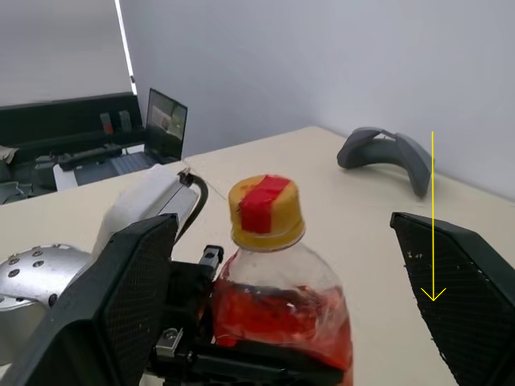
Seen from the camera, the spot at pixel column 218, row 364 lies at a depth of 0.129m.
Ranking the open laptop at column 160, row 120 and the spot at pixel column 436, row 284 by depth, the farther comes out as the open laptop at column 160, row 120.
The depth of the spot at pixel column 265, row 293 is 0.129m.
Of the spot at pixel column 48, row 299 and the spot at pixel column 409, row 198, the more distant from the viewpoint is the spot at pixel column 409, row 198.
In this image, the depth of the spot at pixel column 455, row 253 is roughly 0.072m.
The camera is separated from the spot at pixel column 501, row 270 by 0.065m.
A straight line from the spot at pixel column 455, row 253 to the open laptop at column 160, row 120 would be 0.968m long.
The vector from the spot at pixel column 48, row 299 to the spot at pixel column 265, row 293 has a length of 0.135m.
